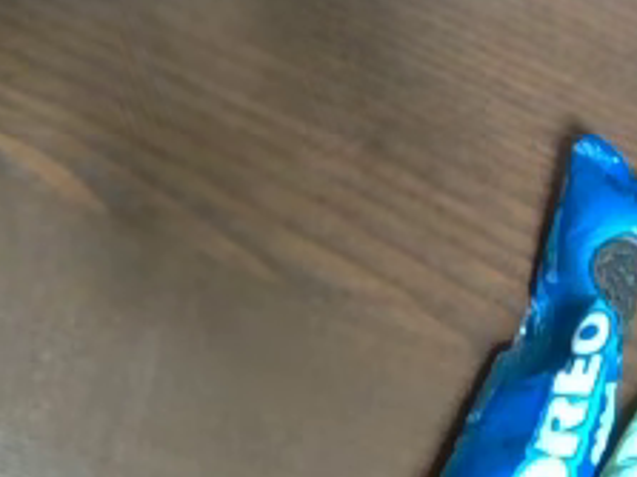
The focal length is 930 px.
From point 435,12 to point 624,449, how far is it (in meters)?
0.20

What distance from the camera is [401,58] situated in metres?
0.42

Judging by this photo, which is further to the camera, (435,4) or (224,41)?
(435,4)

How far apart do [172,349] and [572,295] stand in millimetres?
158

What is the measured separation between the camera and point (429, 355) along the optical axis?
402 mm

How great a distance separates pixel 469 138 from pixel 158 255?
14.7 cm

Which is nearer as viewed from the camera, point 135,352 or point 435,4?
point 135,352

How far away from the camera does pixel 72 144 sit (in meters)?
0.37

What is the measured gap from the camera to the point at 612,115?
449 millimetres

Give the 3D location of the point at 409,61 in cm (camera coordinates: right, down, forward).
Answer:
(3.7, -7.7, 42.5)

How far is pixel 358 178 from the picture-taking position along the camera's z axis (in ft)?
1.34

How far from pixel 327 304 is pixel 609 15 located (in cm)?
19.1

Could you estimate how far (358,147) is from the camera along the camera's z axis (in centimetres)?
41.0

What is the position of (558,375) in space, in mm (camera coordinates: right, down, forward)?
(87, 52, 369)

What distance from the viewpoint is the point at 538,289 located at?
415 mm

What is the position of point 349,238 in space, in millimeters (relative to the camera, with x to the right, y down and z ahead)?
(11, 0, 401)

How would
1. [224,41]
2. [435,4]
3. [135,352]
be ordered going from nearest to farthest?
[135,352] → [224,41] → [435,4]

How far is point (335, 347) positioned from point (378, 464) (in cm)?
5.0

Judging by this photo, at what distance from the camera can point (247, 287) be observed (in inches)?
15.11

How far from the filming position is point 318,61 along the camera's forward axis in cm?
41.3

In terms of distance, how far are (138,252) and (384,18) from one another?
0.15 meters

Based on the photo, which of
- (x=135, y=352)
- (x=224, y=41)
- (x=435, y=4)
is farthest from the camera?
(x=435, y=4)

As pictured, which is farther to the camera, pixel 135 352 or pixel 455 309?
pixel 455 309
